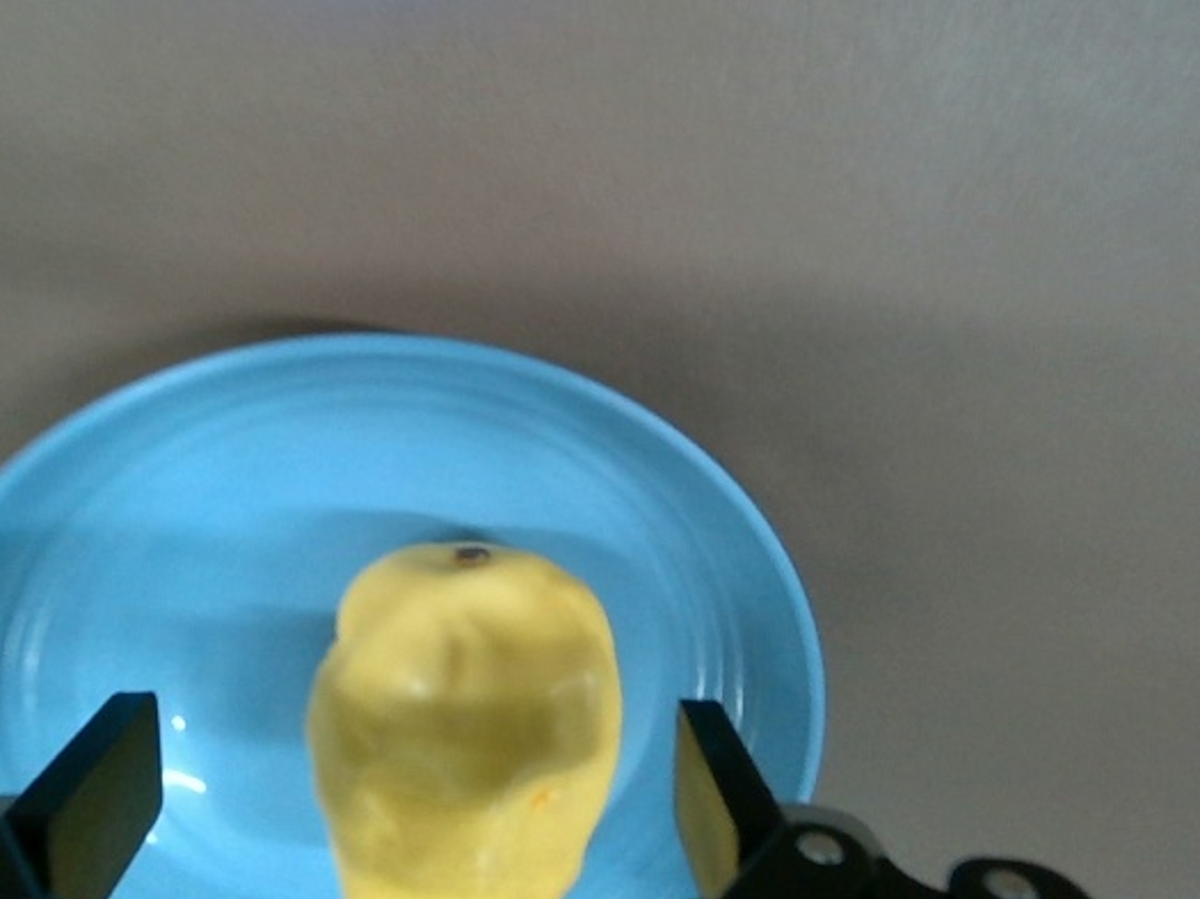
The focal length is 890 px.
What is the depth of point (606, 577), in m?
0.20
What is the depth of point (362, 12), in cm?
16.3
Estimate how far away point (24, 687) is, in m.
0.19
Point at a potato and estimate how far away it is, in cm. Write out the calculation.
Position in the image: (467, 726)
Edge pixels: (309, 742), (620, 742)
Size in the image = 620 − 309 = 311 px
True size ≈ 5.8 cm
Depth = focal length × true size / size in the image = 890 × 5.8 / 311 = 16.6 cm
